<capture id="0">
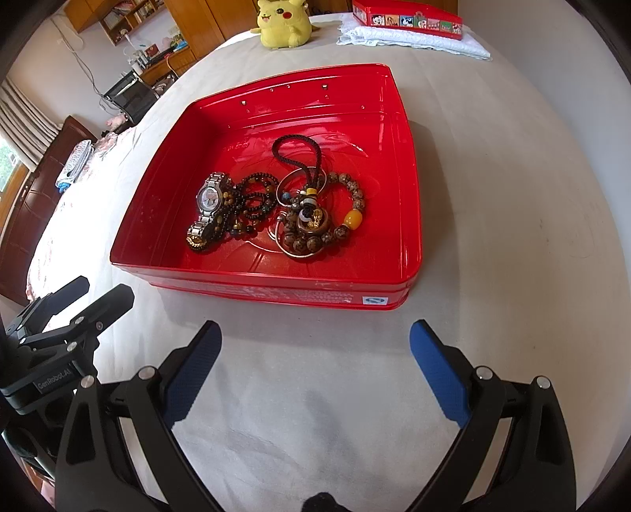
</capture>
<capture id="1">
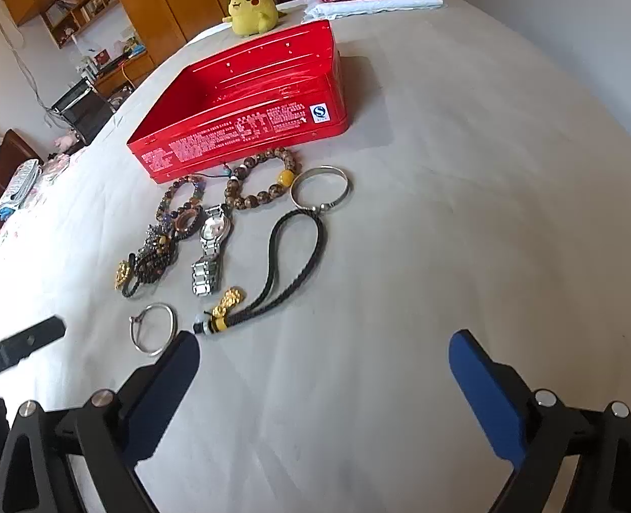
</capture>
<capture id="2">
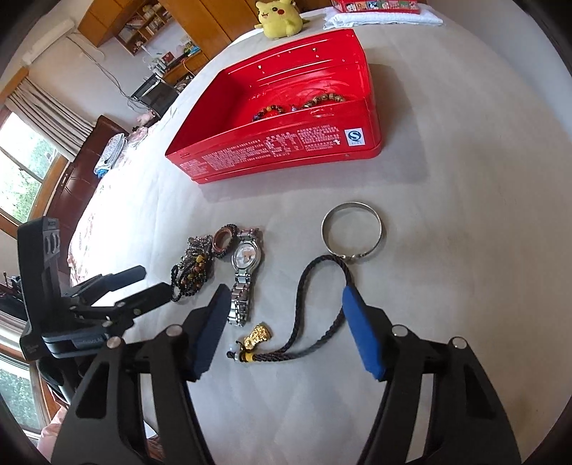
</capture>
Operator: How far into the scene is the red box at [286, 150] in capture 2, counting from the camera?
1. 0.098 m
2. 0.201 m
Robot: 2.
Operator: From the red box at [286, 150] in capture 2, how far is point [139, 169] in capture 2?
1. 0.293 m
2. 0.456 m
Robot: 2.
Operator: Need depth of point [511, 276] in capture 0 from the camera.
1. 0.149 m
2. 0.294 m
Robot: 1.
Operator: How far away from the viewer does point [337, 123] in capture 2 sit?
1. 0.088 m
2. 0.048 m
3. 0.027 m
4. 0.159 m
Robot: 4.
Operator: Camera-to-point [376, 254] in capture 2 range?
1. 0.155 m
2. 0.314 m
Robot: 1.
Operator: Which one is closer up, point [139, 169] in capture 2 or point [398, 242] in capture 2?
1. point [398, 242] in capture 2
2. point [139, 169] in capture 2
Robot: 1.
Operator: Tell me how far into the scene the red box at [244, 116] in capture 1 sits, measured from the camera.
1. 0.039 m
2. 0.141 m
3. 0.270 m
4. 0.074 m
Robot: 3.
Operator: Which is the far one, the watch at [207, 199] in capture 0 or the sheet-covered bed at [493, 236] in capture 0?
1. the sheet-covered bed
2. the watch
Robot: 2.
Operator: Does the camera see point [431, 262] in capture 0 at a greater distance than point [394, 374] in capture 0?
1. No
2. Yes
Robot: 2.
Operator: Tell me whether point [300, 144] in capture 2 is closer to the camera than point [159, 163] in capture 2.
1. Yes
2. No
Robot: 1.
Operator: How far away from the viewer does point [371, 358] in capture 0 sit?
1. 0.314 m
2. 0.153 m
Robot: 2.
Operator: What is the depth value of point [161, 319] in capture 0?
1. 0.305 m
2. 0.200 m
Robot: 2.
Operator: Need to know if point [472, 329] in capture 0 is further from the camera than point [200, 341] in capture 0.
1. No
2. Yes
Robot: 2.
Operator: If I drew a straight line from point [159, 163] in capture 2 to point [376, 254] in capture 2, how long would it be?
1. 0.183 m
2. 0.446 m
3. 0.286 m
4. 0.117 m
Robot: 2.
